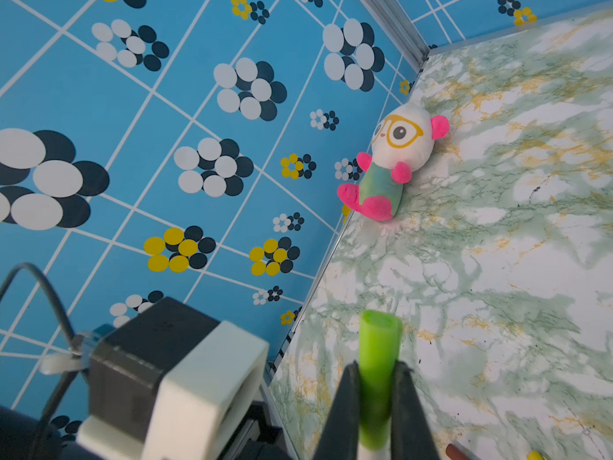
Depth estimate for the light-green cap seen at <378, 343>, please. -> 8.2 centimeters or so.
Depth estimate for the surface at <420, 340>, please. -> 36.0 centimeters or so.
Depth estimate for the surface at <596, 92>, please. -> 27.3 centimeters or so.
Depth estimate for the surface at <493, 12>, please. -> 43.7 centimeters or so.
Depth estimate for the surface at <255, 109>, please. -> 54.2 centimeters or so.
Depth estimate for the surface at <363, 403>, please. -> 8.3 centimeters or so.
